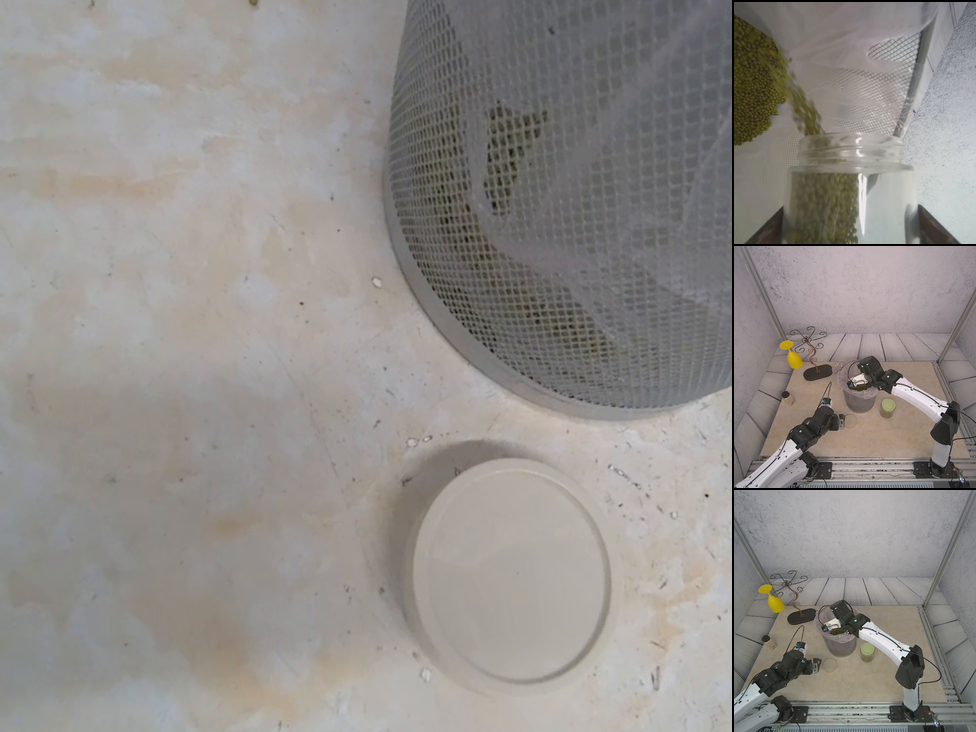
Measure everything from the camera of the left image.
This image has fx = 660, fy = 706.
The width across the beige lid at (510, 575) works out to 3.1 inches.
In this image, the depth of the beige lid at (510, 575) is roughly 9.5 inches.
